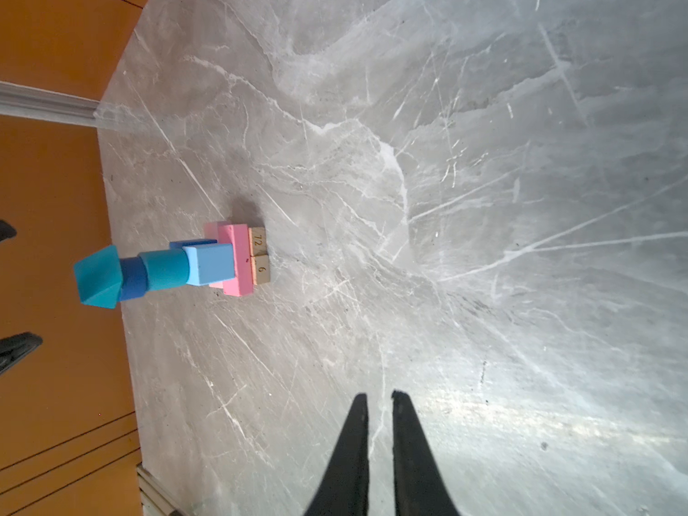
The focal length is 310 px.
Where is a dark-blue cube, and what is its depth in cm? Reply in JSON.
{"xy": [192, 243], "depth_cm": 27.4}
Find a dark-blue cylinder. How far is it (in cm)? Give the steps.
Location: (135, 279)
Edges: (133, 298), (134, 257)
Apparent span = sqrt((134 - 133)^2 + (298 - 257)^2) = 41 px
Actual span ≈ 2.9 cm
Distance = focal length * actual span / apparent span = 310 * 2.9 / 41 = 21.9 cm
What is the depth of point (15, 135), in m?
0.588
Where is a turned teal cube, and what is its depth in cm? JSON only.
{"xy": [96, 276], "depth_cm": 21.7}
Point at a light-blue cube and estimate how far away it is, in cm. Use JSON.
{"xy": [210, 264], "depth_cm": 25.7}
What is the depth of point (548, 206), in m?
0.146
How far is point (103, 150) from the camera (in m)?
0.642
